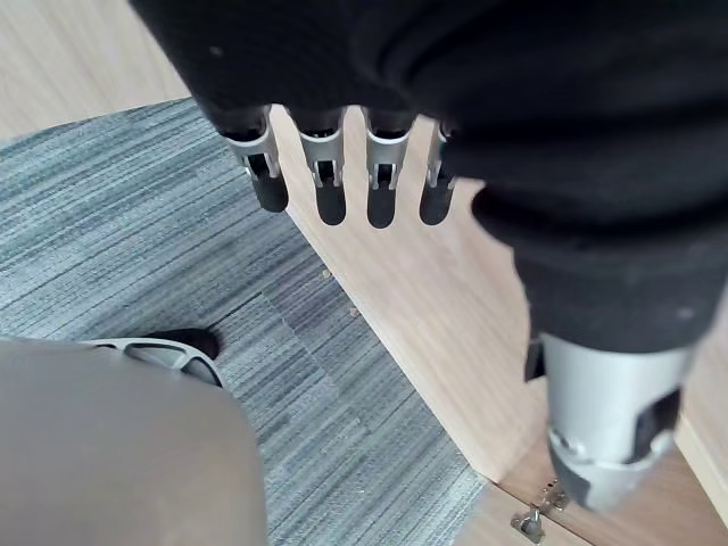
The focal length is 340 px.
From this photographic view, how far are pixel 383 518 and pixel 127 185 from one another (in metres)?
0.679

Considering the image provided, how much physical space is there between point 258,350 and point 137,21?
44.4 centimetres

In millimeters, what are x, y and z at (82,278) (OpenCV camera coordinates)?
(-419, -7, 495)

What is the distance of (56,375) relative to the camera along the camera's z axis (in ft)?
0.564

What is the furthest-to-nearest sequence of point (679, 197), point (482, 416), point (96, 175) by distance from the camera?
point (482, 416) → point (96, 175) → point (679, 197)

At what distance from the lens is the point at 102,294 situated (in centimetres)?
50.1

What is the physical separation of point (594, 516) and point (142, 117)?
871 millimetres

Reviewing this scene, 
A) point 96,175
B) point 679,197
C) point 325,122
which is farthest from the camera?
point 96,175

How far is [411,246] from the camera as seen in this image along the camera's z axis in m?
0.596

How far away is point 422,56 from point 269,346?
566 mm

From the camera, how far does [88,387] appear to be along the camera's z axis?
6.89 inches

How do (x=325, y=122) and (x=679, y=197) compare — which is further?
(x=325, y=122)

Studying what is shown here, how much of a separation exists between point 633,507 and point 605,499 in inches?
20.56

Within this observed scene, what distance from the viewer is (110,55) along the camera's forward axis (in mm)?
401

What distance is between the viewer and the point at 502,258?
0.653 m

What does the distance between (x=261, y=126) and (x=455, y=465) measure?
0.695 meters

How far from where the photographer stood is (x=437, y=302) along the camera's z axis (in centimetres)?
60.4

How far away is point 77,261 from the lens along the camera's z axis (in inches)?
19.51

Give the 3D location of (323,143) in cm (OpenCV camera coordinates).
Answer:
(-1.9, -5.1, 12.7)

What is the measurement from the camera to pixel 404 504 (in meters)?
0.607

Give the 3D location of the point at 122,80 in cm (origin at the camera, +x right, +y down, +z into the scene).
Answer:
(-32.3, -25.9, 44.1)

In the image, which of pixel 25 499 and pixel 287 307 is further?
pixel 287 307

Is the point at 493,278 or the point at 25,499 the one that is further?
the point at 493,278
